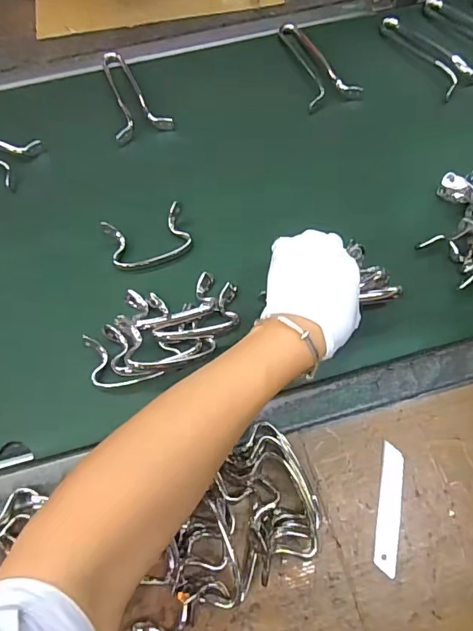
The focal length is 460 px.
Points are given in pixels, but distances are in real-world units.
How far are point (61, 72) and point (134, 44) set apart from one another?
0.358ft

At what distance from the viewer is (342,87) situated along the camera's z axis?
58.9 cm

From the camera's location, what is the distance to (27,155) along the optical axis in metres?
0.554

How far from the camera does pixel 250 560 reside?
37.8 cm

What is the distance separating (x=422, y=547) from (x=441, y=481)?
5.8cm

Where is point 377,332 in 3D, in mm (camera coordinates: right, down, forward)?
(143, 17, 465)

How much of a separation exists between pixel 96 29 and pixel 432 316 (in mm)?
615

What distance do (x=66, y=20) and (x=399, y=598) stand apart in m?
0.824

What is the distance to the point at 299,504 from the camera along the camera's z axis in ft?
1.278

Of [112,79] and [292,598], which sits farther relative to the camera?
[112,79]

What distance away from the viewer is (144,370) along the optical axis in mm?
440

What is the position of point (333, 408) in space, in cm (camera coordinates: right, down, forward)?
(9.1, 8.7, 42.9)

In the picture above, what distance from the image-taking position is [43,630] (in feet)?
0.687

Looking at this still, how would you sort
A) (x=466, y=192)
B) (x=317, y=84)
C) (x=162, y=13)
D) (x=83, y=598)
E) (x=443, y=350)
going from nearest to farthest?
(x=83, y=598)
(x=443, y=350)
(x=466, y=192)
(x=317, y=84)
(x=162, y=13)

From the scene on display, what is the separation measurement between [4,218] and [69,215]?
0.328 feet

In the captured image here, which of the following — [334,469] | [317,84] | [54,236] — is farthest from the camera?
[54,236]

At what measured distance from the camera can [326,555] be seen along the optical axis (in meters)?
0.381

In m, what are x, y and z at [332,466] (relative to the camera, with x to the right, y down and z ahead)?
(0.086, 0.135, 0.410)

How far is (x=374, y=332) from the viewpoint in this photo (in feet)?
1.525

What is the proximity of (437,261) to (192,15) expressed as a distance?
511 millimetres

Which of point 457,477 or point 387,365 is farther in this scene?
point 387,365

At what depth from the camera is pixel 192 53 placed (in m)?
0.636

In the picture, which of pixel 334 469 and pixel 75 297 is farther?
pixel 75 297
